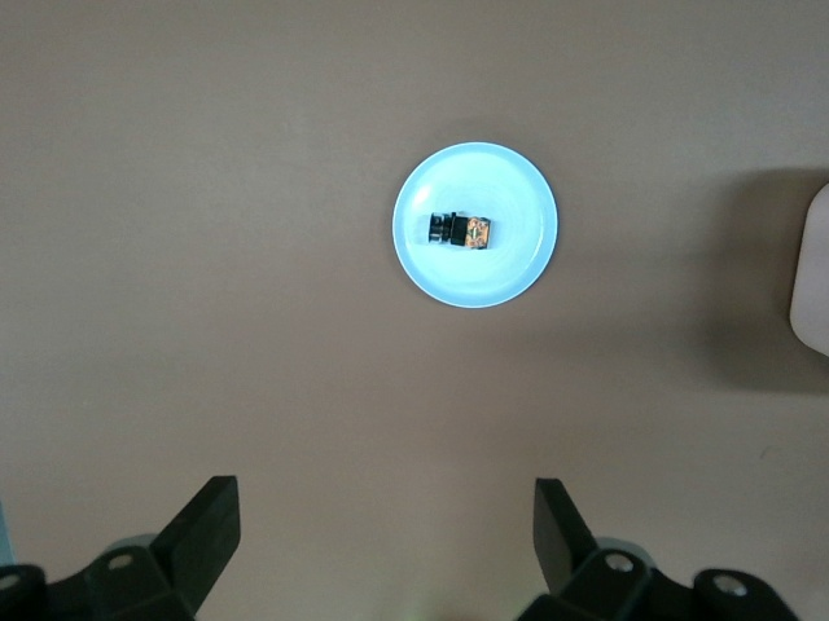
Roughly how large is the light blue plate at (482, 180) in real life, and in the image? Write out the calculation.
Physical size ~ 18.6 cm
Edge pixels: (475, 142), (475, 307)
Apparent size = 307 - 142 = 165 px
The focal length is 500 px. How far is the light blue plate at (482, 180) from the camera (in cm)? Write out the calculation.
Depth = focal length * physical size / apparent size = 500 * 18.6 / 165 = 56.4 cm
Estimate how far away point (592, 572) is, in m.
0.103
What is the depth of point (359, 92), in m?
0.568
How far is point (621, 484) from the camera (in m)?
0.638
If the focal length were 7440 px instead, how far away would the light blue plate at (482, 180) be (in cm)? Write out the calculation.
Depth = focal length * physical size / apparent size = 7440 * 18.6 / 165 = 838.7 cm
